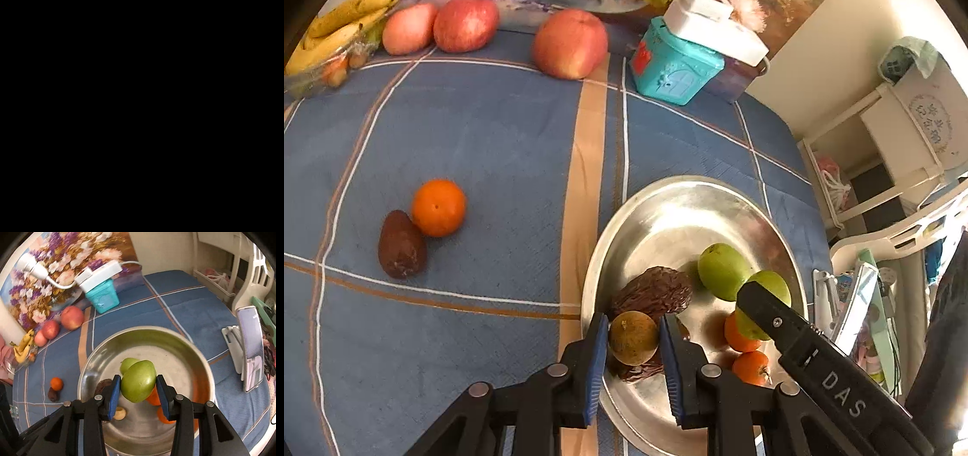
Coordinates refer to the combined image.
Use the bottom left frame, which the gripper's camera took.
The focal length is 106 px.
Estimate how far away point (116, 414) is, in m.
0.147
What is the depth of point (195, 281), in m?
0.283
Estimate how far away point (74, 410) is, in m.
0.065
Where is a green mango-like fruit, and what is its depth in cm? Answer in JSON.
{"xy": [139, 381], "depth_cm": 10.5}
